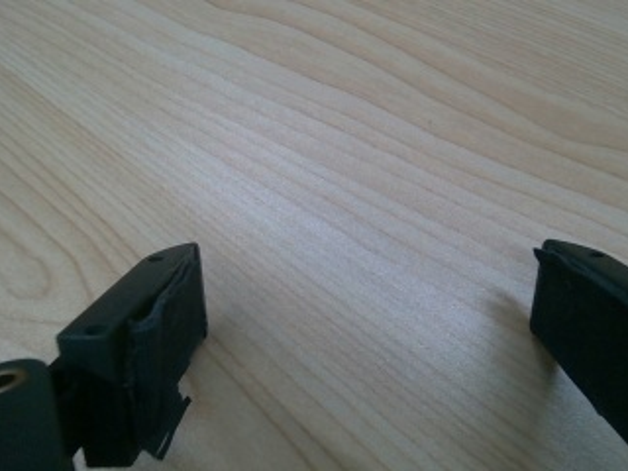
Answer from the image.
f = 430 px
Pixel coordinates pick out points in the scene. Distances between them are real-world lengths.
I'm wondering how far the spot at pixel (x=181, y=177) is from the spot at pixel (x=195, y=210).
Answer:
about 0.013 m
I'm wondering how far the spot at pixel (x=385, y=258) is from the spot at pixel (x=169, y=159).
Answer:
about 0.072 m
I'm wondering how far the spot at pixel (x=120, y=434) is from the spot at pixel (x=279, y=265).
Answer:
about 0.058 m
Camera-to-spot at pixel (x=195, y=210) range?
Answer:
about 0.123 m
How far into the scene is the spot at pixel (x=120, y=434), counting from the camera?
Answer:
about 0.063 m
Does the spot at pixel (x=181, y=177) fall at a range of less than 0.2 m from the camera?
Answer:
yes
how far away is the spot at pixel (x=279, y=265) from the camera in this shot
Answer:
about 0.114 m
